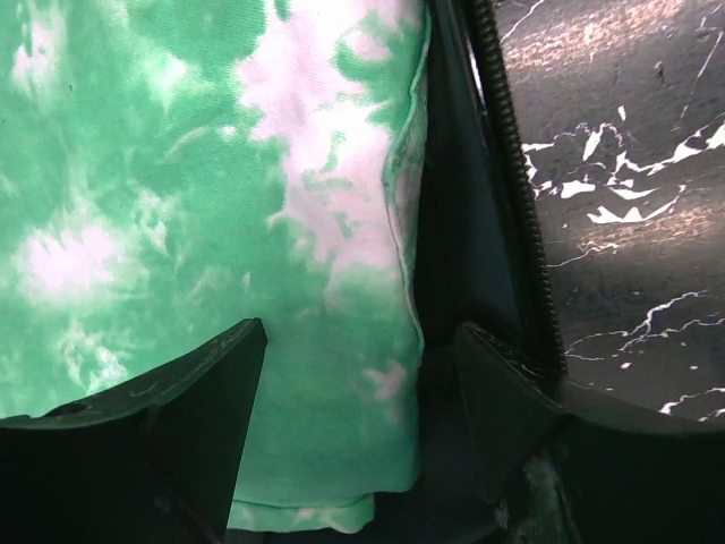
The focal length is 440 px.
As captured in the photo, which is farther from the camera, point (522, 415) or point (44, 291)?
point (44, 291)

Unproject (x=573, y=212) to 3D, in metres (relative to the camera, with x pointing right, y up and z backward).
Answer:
(0.098, 0.030, -0.205)

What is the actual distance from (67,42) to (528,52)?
6.96 inches

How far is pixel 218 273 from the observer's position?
0.491 ft

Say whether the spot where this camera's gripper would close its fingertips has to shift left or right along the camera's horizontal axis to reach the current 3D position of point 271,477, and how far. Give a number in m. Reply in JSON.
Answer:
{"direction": "left", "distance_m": 0.030}

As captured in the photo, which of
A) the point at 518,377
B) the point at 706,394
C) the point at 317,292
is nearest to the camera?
the point at 518,377

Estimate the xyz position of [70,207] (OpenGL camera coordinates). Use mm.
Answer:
(-114, 26, -170)

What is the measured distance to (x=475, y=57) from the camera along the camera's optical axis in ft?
0.296

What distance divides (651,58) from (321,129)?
153 millimetres

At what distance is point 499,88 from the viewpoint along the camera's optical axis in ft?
0.289

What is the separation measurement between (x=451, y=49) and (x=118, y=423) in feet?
0.342

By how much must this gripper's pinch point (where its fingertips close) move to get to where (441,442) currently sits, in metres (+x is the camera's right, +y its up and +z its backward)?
(0.030, -0.042, -0.014)

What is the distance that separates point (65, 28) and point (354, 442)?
164 millimetres

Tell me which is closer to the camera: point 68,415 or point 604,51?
point 68,415

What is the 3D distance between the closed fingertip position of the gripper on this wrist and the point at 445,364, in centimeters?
4.3

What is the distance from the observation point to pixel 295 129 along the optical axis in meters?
0.122

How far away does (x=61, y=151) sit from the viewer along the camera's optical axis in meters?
0.162

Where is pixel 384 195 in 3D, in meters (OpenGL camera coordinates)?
(0.006, 0.022, -0.122)

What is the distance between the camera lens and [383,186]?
4.79 inches

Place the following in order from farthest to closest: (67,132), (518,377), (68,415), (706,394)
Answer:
(706,394) > (67,132) > (518,377) > (68,415)

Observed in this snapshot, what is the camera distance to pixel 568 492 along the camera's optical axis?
0.067 metres

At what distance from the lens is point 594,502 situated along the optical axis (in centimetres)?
6.1

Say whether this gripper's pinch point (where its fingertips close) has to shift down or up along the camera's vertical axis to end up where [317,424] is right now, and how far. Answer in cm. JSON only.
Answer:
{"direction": "down", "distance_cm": 2.9}

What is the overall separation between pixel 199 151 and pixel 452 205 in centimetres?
8.0

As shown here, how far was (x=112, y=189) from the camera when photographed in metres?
0.158

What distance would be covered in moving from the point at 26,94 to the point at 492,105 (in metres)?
0.167

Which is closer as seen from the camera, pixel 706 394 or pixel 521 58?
pixel 521 58
